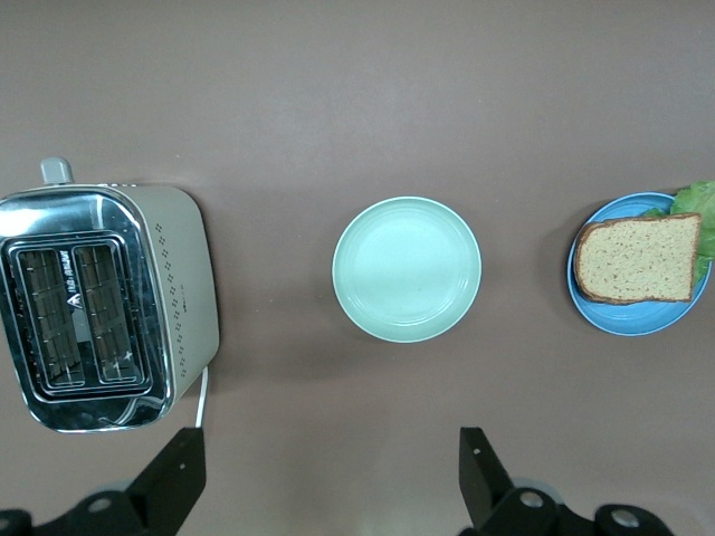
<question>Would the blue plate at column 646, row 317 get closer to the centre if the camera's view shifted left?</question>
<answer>no</answer>
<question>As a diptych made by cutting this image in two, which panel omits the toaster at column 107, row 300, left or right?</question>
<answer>right</answer>
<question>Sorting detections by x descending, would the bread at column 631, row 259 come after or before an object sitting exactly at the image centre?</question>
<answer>before</answer>
